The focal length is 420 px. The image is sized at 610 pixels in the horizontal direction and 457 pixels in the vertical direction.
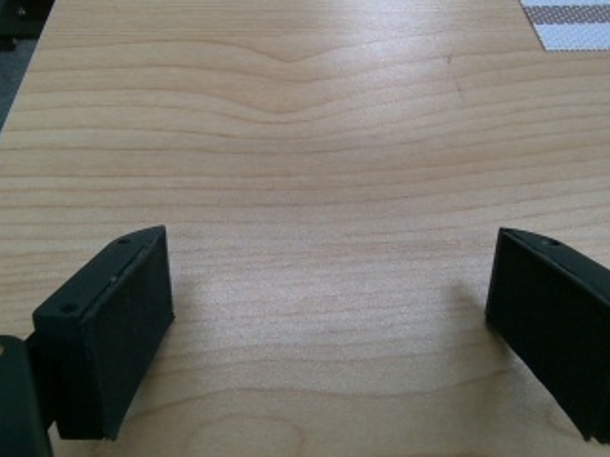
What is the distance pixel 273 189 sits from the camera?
12.0 centimetres

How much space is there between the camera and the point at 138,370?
0.243ft

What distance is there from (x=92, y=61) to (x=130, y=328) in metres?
0.12

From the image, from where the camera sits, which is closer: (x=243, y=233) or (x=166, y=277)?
(x=166, y=277)

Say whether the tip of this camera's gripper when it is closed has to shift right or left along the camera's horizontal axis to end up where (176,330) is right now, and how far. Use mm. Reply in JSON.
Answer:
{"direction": "left", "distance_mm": 38}

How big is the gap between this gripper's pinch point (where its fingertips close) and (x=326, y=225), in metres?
0.008

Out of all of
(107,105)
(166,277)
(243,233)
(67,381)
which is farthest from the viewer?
(107,105)

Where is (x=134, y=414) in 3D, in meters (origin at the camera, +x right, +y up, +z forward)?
(-0.038, -0.041, 0.090)

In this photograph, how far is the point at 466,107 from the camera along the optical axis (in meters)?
0.14

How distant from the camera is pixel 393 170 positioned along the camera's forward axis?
0.12 metres

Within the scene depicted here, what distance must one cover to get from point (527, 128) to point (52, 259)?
0.15 metres

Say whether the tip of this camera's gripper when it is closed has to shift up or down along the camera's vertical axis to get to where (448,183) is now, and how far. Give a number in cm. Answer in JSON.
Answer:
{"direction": "up", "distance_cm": 2.1}

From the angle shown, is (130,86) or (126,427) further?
(130,86)

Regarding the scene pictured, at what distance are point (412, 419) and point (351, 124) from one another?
3.39 inches

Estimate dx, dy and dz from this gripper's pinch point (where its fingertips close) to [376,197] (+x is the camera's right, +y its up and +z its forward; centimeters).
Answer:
(1.4, 1.7, 0.6)

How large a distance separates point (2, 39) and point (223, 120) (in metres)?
1.35

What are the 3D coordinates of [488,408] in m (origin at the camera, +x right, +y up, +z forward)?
(0.041, -0.040, 0.093)

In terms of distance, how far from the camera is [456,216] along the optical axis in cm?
11.7

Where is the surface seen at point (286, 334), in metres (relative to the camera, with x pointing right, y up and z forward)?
(-0.004, -0.026, 0.100)

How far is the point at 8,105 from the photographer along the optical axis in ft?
3.29

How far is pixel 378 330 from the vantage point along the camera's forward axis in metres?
0.10

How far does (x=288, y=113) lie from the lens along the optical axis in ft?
0.44

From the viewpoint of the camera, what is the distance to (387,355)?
9.8 cm

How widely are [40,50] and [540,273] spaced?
17.2cm

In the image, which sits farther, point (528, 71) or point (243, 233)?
point (528, 71)

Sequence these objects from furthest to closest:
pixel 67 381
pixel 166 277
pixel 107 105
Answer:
pixel 107 105 → pixel 166 277 → pixel 67 381

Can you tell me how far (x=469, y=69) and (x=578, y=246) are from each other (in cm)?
7.1
